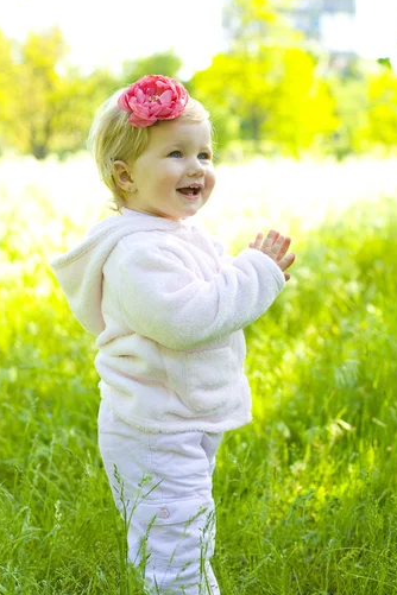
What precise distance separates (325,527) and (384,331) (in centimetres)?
167

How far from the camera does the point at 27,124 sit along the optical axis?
3865 centimetres

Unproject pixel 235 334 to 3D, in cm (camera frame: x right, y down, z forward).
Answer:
(11, 11, 244)

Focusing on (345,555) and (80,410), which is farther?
(80,410)

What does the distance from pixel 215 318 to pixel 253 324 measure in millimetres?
2818

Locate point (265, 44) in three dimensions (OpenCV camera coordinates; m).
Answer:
(2.67, -10.06, 32.40)

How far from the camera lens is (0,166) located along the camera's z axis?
1389 centimetres

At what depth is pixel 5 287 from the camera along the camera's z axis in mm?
5914

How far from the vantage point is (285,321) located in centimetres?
501

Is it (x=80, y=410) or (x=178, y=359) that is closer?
(x=178, y=359)

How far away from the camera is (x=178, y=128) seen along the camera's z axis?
226 cm

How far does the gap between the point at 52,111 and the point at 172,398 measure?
37.3 m

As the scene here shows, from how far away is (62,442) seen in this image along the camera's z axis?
3327mm

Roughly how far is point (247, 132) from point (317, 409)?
40.0 m

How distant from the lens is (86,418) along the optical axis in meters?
3.60

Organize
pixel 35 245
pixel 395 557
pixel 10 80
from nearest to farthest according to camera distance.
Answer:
pixel 395 557 → pixel 35 245 → pixel 10 80

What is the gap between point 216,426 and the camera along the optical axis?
7.58 ft

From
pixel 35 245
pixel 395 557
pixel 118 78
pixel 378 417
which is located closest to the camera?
pixel 395 557

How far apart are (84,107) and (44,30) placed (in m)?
4.15

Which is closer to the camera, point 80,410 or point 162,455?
point 162,455

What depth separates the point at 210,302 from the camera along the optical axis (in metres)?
2.14

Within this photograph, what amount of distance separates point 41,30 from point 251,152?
1039 centimetres

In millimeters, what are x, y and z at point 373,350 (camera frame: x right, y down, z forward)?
(858, 262, 4000)
